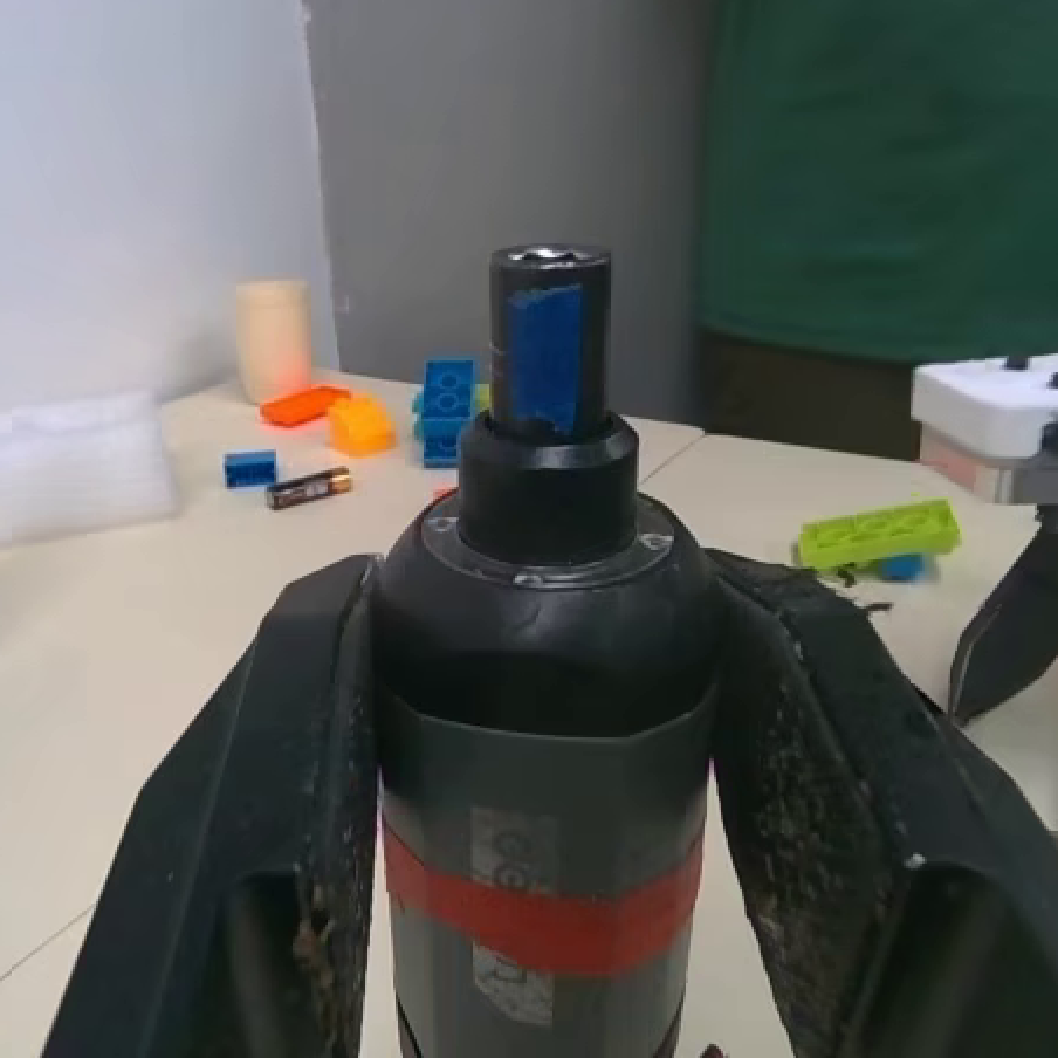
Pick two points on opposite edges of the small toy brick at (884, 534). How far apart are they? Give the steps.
True size: about 6.5 cm
Edges: (800, 547), (957, 524)
Size in pixels = sqrt((957 - 800)^2 + (547 - 524)^2) = 159 px
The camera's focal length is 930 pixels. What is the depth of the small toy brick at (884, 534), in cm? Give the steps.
Distance from the camera = focal length * true size / size in pixels = 930 * 6.5 / 159 = 38.0 cm
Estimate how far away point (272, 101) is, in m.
0.799
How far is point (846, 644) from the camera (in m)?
0.073
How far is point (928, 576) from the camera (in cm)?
40.4
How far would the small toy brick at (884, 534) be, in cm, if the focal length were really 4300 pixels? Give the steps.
Distance from the camera = focal length * true size / size in pixels = 4300 * 6.5 / 159 = 175.8 cm
